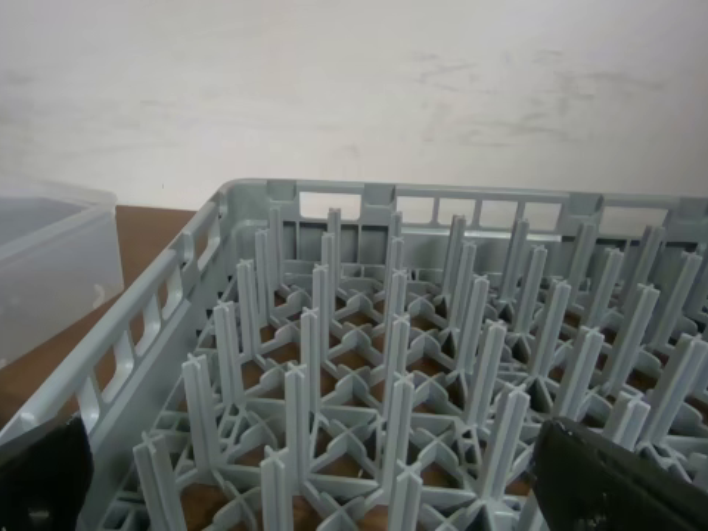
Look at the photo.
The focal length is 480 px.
Operator: Does the grey peg rack at <437, 339> or the spot at pixel <134, 238> sit farther from the camera?
(A) the grey peg rack at <437, 339>
(B) the spot at pixel <134, 238>
Robot: B
Operator: Depth of the spot at pixel <248, 24> from the viewer?
(A) 21.3 in
(B) 7.5 in
(C) 12.6 in
Robot: A
Operator: How far is the spot at pixel <332, 314> to the grey peg rack at <437, 339>?
(A) 2.0 in
(B) 1.1 in
(C) 3.5 in
(D) 0.6 in
Robot: C
Operator: Give me the depth of the spot at pixel <350, 347>.
(A) 14.9 in
(B) 9.7 in
(C) 6.3 in
(D) 22.8 in
Robot: A
Operator: How far from the camera would you say the spot at pixel <332, 314> is?
(A) 16.0 in
(B) 141.6 in
(C) 68.5 in
(D) 33.1 in
Robot: A
Operator: What is the distance between the camera and the spot at pixel <270, 204>?
(A) 9.9 in
(B) 18.9 in
Robot: B
Operator: What's the spatial distance between the spot at pixel <452, 123> and the spot at pixel <350, 347>?
(A) 12.7 in
(B) 22.4 in
Robot: A
